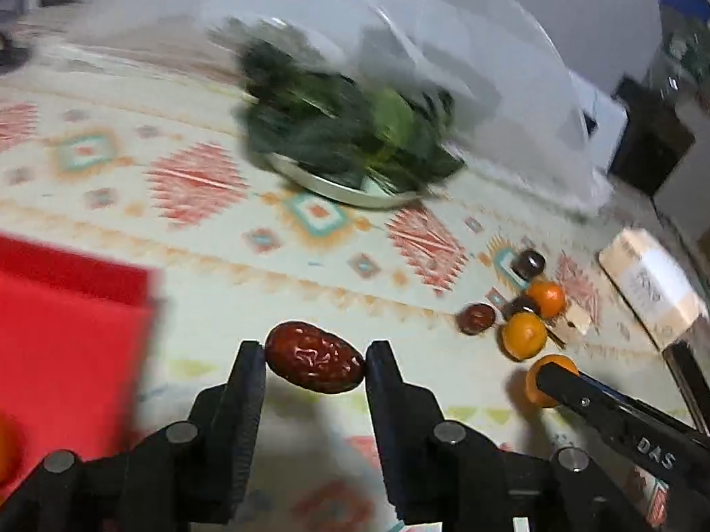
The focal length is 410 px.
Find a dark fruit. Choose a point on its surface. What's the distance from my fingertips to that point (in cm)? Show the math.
Where the fingertips would meet: at (315, 353), depth ≈ 13.1 cm
Dark fruit: at (313, 359), depth ≈ 11.7 cm
Forward = object depth - fingertip depth = 11.7 - 13.1 = -1.4 cm
Right of the fingertips ≈ -0.1 cm
Down from the fingertips ≈ -0.2 cm
Total distance = √(forward² + right² + down²) = √((-1.4)² + (-0.1)² + (-0.2)²) = 1.4 cm
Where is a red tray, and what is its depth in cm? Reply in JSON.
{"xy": [28, 331], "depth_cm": 16.7}
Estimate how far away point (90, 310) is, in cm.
18.9
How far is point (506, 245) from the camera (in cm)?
35.8
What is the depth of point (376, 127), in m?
0.313
